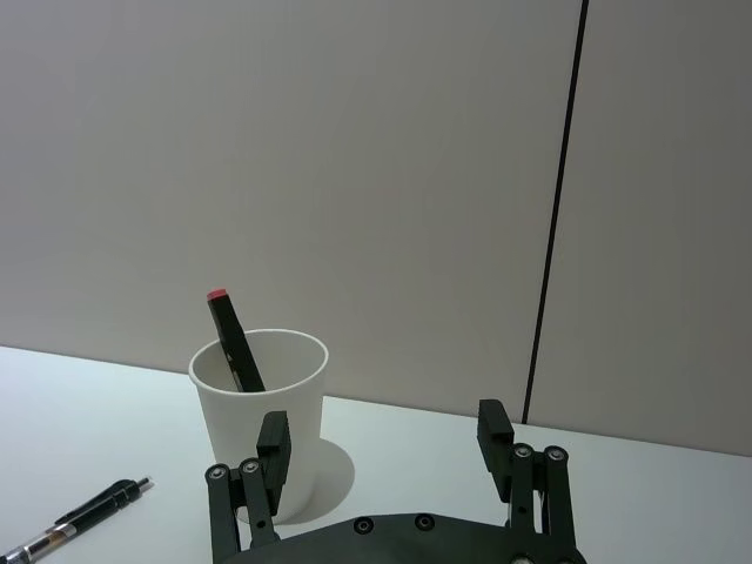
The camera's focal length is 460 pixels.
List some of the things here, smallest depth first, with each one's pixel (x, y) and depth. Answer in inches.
- black marker: [246, 375], 12.6 in
- black marker: [122, 492], 13.3 in
- white paper cup: [291, 364], 13.6 in

